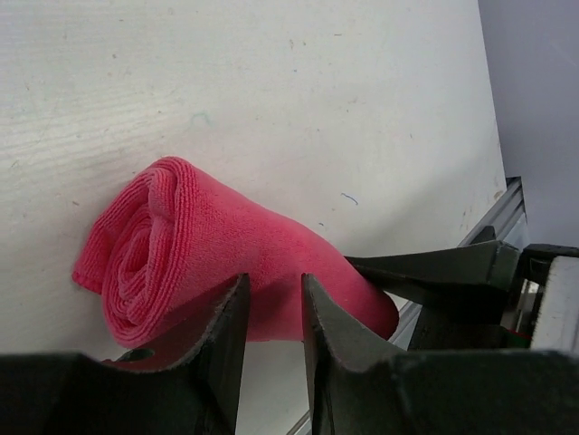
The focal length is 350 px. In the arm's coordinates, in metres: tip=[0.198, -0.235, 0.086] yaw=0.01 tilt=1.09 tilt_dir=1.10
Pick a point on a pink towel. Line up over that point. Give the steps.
Pink towel: at (177, 233)
Spot straight below the gripper: (267, 277)
Gap right in the picture ≈ -0.041 m
Gap up in the picture ≈ 0.018 m
Picture right, in the arm's axes = (cos(yaw), sin(yaw)) = (cos(0.01), sin(0.01)) = (1.000, 0.010)
Picture up, in the arm's axes = (-sin(yaw), cos(yaw)) = (-0.010, 1.000)
Move = gap right × picture right + gap up × picture up = -0.041 × (1.000, 0.010) + 0.018 × (-0.010, 1.000) = (-0.041, 0.018) m
Target = tip + move = (0.198, -0.235) + (-0.041, 0.018) = (0.157, -0.217) m
Distance to move = √((-0.041)² + 0.018²) = 0.045 m
Lined up before the move (within 0.02 m)? 0.045 ≥ 0.02, so no
